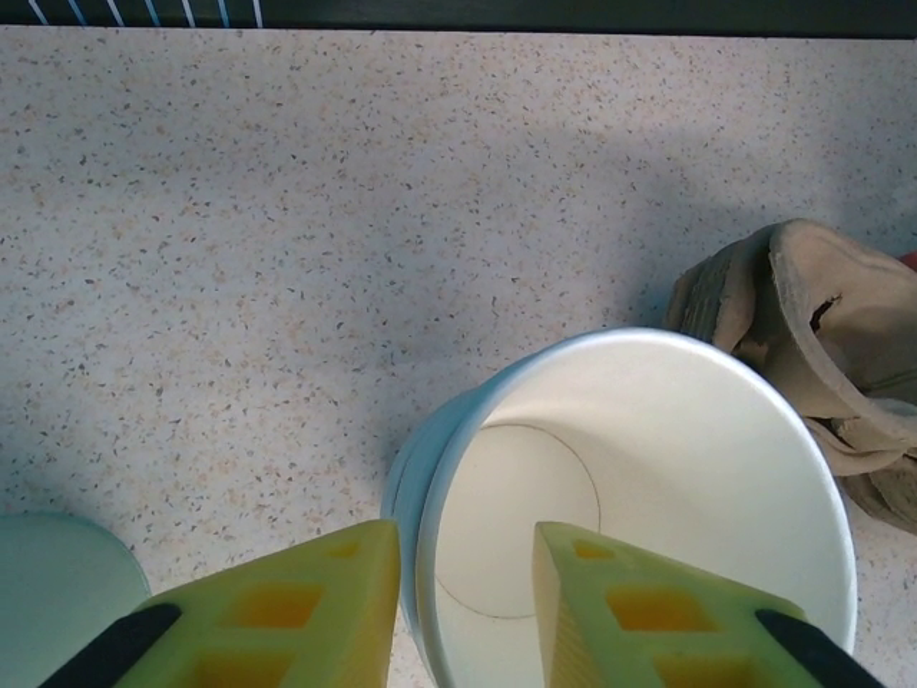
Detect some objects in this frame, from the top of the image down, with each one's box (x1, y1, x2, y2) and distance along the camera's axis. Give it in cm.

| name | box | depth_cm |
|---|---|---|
| brown cardboard cup carrier | [665, 219, 917, 535] | 26.1 |
| light green round object | [0, 513, 149, 688] | 19.1 |

